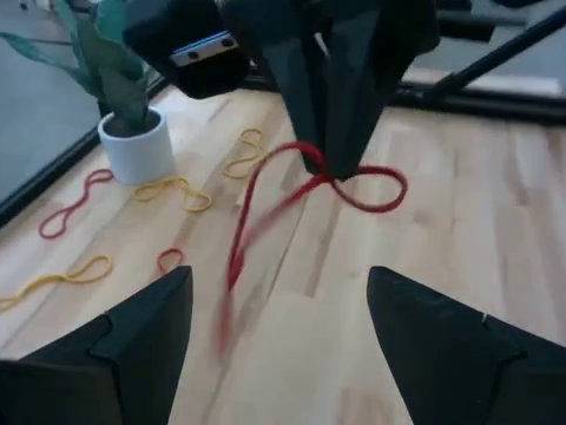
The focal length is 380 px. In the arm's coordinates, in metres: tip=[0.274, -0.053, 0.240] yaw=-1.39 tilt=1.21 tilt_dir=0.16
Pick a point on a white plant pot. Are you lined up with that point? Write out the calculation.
White plant pot: pixel (137, 149)
Where the gripper would land, going straight down: below the picture
Offset right in the picture ≈ -0.148 m
Offset up in the picture ≈ 0.371 m
Picture right, in the arm's axes = (cos(yaw), sin(yaw)) = (cos(-1.39), sin(-1.39)) = (0.180, -0.984)
Picture up, in the arm's axes = (-sin(yaw), cos(yaw)) = (0.984, 0.180)
Move = offset right · picture right + offset up · picture up = -0.148 · (0.180, -0.984) + 0.371 · (0.984, 0.180) = (0.338, 0.212) m
New position = tip + move = (0.274, -0.053) + (0.338, 0.212) = (0.612, 0.159) m
Distance to move = √(0.338² + 0.212²) = 0.399 m
Lined up (within 0.02 m)? 0.399 ≥ 0.02, so no
